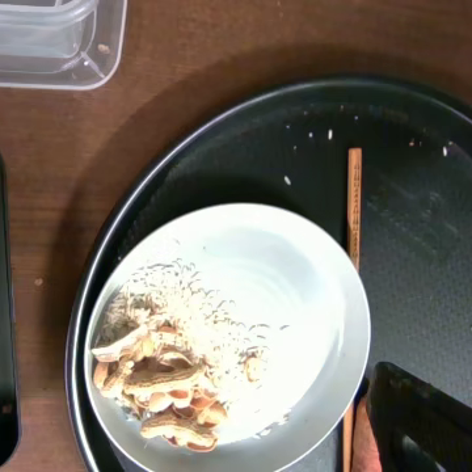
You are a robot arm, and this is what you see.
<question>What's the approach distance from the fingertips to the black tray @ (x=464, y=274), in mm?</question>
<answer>about 202 millimeters</answer>
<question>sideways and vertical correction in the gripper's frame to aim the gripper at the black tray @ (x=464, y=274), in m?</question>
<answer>right by 0.214 meters and down by 0.092 meters</answer>
